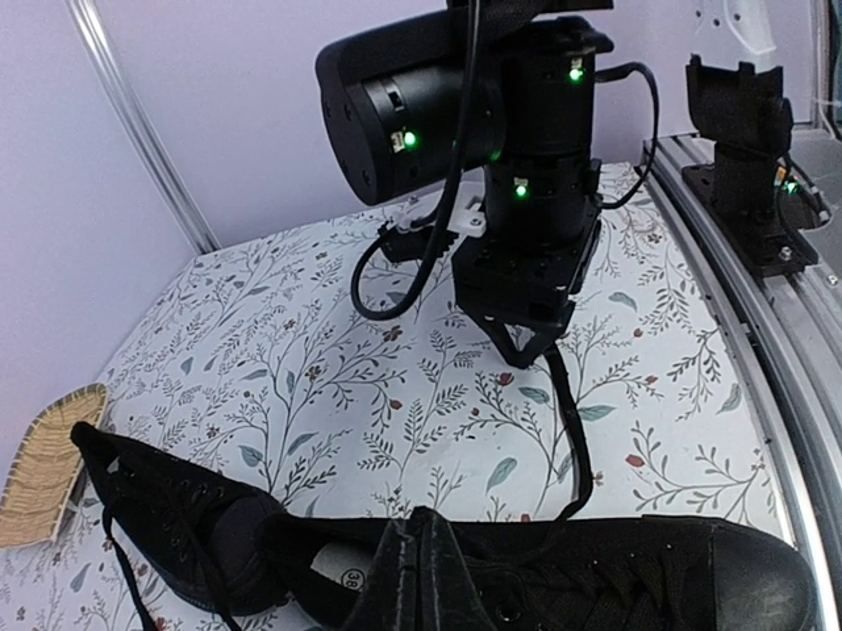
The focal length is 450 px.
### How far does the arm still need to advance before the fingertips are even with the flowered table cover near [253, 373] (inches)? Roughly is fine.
11 in

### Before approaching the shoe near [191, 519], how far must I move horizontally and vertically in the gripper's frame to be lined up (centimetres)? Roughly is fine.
14 cm left and 12 cm down

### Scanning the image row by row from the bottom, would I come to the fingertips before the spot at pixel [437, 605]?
No

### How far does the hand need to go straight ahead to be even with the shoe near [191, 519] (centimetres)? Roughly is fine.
9 cm

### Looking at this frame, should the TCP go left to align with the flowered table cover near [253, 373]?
Yes

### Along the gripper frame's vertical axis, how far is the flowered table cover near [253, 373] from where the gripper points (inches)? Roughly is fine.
6 in down

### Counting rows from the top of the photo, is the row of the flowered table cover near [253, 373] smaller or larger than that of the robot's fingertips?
Smaller

